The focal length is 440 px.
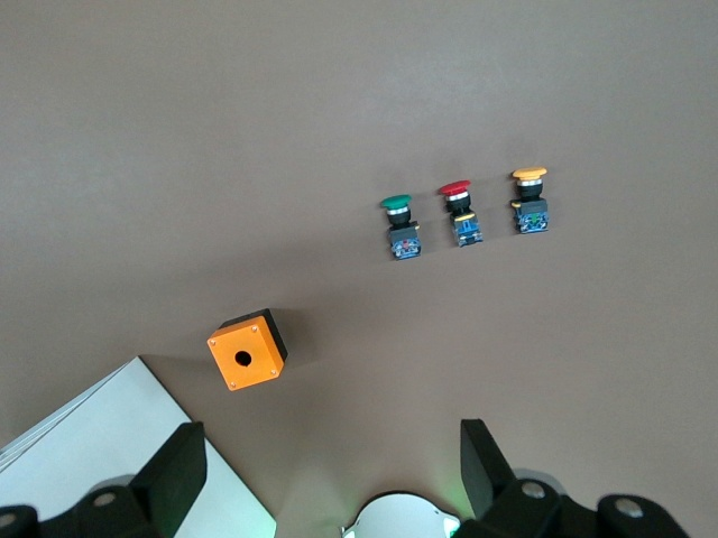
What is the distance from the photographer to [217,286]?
0.604m

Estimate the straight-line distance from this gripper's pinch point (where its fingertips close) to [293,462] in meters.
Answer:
0.572

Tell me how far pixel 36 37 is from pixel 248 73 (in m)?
0.262

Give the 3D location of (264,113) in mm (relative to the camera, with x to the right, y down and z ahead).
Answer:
(-122, -197, 542)

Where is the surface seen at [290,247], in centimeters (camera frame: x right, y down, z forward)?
(-9.6, -3.2, 58.6)

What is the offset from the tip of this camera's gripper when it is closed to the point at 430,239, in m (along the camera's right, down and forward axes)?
(0.102, -0.102, 0.414)

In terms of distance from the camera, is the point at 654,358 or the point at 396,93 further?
the point at 654,358

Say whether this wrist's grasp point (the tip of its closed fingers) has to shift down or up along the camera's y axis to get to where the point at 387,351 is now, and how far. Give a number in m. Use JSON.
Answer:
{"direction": "down", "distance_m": 0.055}

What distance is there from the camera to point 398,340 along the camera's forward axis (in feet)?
2.022

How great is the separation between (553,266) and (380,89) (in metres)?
0.324

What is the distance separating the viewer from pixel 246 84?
534 mm

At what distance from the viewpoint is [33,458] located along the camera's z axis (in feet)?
1.359

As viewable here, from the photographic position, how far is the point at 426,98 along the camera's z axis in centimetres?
53.2

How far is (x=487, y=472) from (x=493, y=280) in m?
0.497

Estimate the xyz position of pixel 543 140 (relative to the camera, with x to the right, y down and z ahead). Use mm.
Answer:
(228, -163, 541)

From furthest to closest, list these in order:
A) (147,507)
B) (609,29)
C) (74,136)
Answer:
(74,136)
(609,29)
(147,507)

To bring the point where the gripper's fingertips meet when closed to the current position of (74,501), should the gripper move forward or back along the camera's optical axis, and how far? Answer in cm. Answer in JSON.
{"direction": "forward", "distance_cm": 26.0}

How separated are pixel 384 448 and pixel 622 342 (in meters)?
0.379

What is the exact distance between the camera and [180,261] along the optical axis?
1.957ft

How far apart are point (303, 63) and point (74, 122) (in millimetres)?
306

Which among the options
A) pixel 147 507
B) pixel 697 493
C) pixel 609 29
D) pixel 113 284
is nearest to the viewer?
pixel 147 507

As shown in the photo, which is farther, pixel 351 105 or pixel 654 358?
pixel 654 358

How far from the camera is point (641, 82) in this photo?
0.519 m

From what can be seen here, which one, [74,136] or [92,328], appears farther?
[92,328]

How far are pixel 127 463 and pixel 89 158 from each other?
387mm

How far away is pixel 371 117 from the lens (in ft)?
1.771

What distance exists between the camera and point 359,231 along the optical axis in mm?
578
